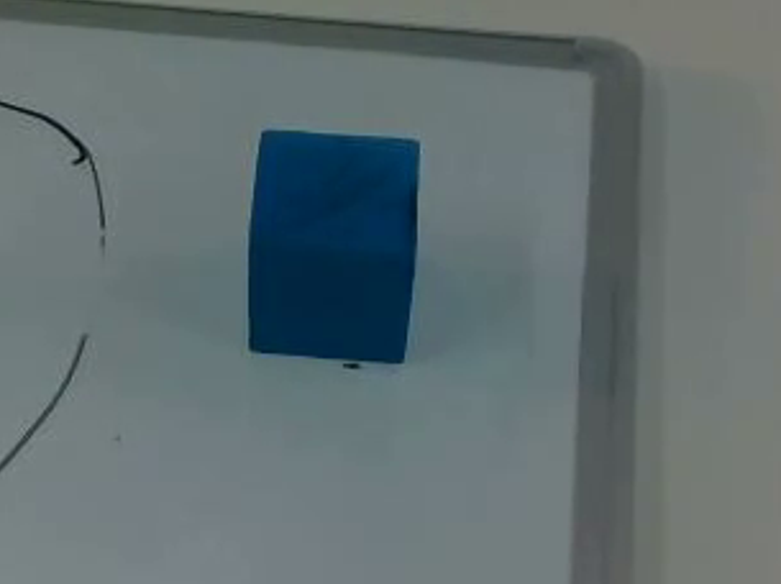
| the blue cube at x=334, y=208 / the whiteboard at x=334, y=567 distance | 0.10 m |
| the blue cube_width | 0.05 m |
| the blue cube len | 0.07 m |
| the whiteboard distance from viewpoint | 0.43 m |
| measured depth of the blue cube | 0.45 m |
